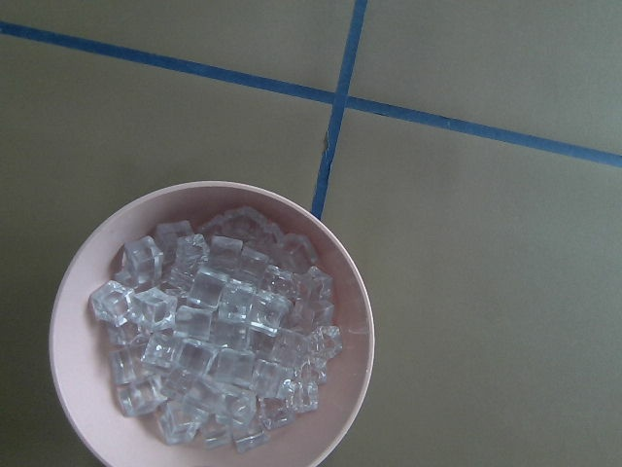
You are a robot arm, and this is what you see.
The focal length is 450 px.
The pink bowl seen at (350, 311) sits 319 mm from the camera.
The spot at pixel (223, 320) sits 320 mm from the camera.
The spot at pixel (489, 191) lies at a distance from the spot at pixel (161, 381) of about 304 mm.
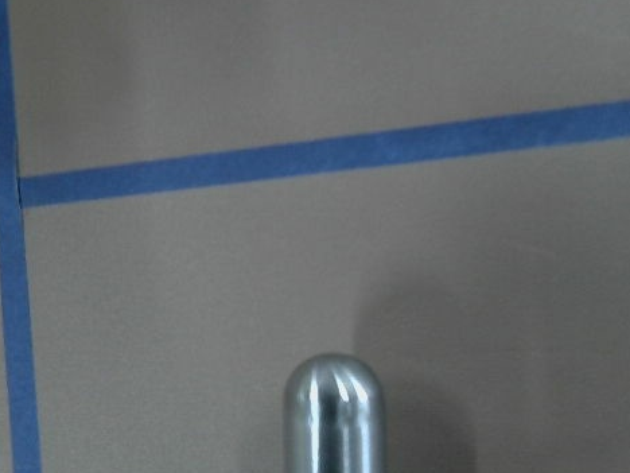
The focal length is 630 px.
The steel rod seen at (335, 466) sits 142 mm from the camera.
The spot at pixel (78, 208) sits 192 mm from the camera.
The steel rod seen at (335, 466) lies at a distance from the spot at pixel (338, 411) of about 13 mm.
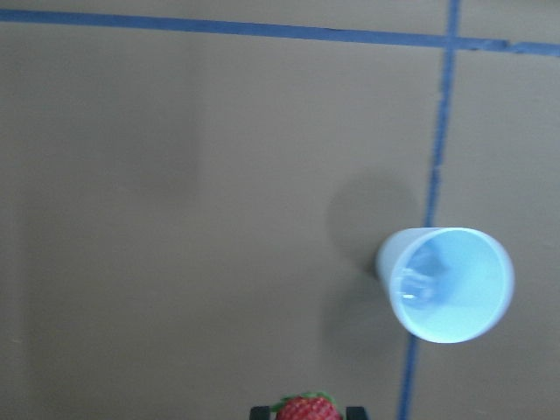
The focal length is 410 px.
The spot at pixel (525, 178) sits 344 mm from the camera.
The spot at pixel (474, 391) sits 357 mm from the camera.
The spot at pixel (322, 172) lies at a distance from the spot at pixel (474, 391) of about 235 mm.
